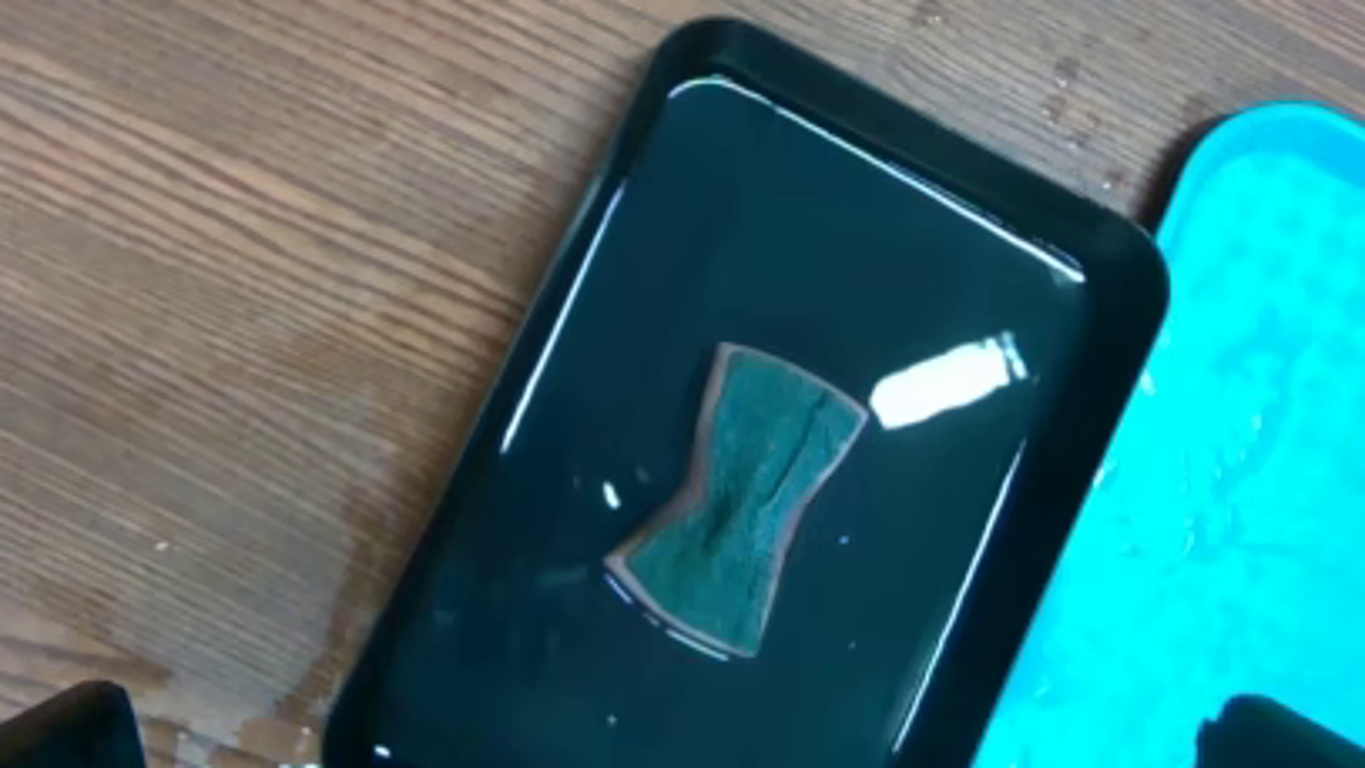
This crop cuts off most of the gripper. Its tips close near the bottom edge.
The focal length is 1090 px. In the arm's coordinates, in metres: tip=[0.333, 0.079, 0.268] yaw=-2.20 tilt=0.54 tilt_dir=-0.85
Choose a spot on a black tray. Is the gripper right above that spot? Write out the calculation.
Black tray: at (568, 588)
Where the gripper would land: (560, 518)
Error right in the picture ≈ 0.003 m
Error up in the picture ≈ -0.023 m
Picture right, in the arm's axes = (cos(yaw), sin(yaw)) = (cos(-2.20), sin(-2.20)) = (-0.589, -0.808)
Picture up, in the arm's axes = (-sin(yaw), cos(yaw)) = (0.808, -0.589)
Move = error right × picture right + error up × picture up = 0.003 × (-0.589, -0.808) + (-0.023) × (0.808, -0.589) = (-0.020, 0.011) m
Target = tip + move = (0.333, 0.079) + (-0.020, 0.011) = (0.313, 0.090) m
Length of the move = √((-0.020)² + 0.011²) = 0.023 m
Lined up (within 0.02 m)? 0.023 ≥ 0.02, so no
